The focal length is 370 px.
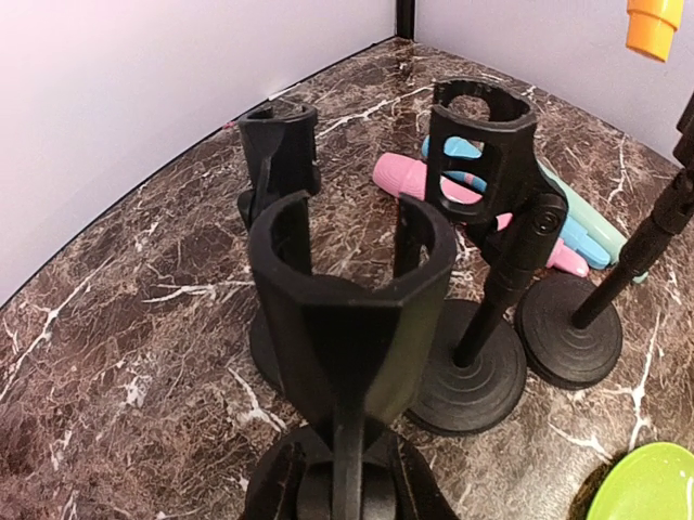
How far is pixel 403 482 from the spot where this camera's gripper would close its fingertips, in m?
0.029

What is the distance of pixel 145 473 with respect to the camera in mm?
242

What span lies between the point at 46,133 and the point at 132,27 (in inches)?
6.37

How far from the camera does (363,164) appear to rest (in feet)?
1.392

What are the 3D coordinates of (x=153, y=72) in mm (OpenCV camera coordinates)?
(-235, -242, 392)

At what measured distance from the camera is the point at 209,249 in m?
0.368

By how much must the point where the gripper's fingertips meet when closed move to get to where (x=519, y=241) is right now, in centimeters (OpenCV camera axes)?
(7.4, -6.3, 5.2)

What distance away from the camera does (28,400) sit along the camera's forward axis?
27.7 cm

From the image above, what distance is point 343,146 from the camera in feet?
1.458

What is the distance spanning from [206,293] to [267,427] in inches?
5.57

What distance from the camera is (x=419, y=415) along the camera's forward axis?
24.7 cm

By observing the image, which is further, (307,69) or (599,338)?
(307,69)

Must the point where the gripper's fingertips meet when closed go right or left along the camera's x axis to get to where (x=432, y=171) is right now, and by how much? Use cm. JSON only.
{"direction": "right", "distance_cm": 3.1}

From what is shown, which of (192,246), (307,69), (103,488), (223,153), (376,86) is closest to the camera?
(103,488)

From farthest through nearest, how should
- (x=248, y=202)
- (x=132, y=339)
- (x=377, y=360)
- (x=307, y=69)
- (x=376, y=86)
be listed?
(x=307, y=69), (x=376, y=86), (x=132, y=339), (x=248, y=202), (x=377, y=360)

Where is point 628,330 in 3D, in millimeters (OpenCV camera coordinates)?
(276, 66, 275)

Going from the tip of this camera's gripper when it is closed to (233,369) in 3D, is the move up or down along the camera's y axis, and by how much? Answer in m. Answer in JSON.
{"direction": "down", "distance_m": 0.036}

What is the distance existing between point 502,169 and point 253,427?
0.251m

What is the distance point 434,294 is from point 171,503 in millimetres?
288

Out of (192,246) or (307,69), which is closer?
(192,246)

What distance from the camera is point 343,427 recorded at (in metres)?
0.067

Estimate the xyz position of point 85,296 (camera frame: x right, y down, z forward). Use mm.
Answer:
(-281, 38, 347)

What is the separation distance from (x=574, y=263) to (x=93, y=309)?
48.4 centimetres

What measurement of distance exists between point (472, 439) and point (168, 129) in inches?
19.97

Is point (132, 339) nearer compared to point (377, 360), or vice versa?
point (377, 360)

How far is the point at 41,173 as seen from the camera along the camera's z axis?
1.127 ft

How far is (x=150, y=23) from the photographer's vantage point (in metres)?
0.348
